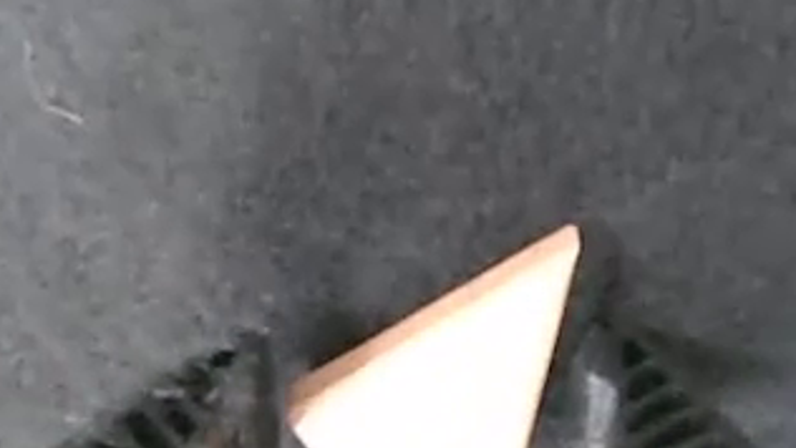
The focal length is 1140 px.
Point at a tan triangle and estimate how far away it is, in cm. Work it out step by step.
Pixel: (419, 416)
Edge pixels: (300, 382), (527, 441)
Size in the image = √((527 − 300)² + (441 − 382)²) = 235 px
Physical size ≈ 2.5 cm
Distance = focal length × physical size / size in the image = 1140 × 2.5 / 235 = 12.1 cm
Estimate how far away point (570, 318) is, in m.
0.118
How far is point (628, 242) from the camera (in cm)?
11.5
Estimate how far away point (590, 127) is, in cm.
11.1
